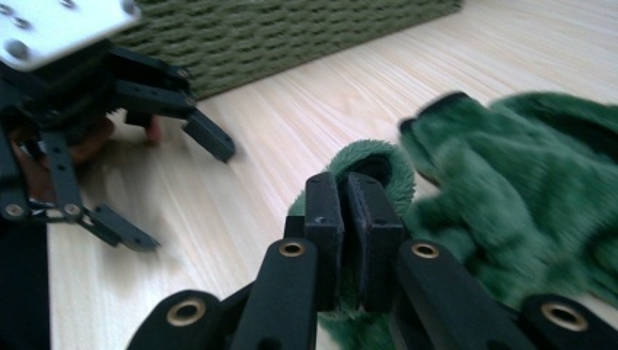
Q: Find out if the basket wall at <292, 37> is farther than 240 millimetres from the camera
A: yes
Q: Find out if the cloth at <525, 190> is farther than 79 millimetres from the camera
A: yes
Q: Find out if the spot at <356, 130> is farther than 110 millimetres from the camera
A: yes
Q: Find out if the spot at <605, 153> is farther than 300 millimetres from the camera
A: no
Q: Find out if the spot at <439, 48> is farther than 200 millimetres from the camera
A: yes
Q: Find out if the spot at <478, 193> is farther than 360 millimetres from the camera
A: no
